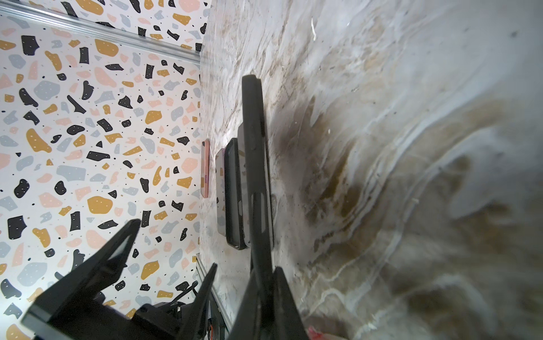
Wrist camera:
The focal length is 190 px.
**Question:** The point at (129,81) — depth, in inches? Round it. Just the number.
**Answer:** 27

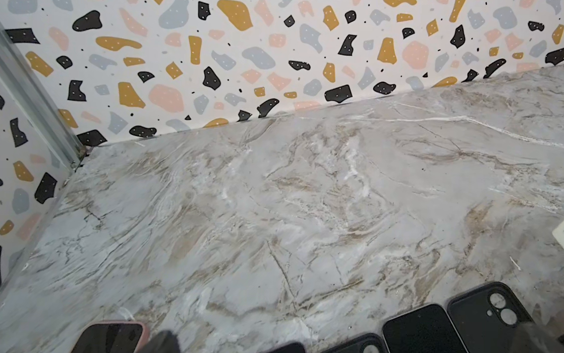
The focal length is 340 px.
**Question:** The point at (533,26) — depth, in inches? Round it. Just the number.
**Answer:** 24

